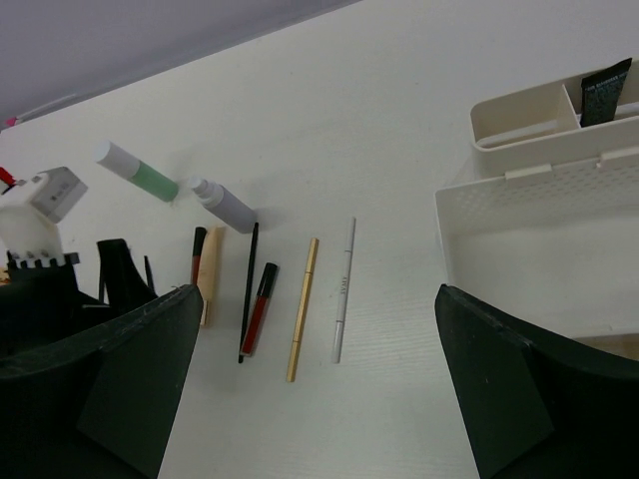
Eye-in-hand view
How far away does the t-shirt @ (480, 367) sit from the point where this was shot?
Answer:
I can't tell, because I don't see any t-shirt.
Of the spot at (595, 297) and the spot at (126, 161), which has the smaller depth?
Answer:
It looks like the spot at (595, 297) is nearer.
Can the camera see the green-based bottle right now?
Answer:
yes
Give a pixel on the white compartmented tray, and its distance along the optical axis in centimetres.
Answer:
(519, 230), 35.8 centimetres
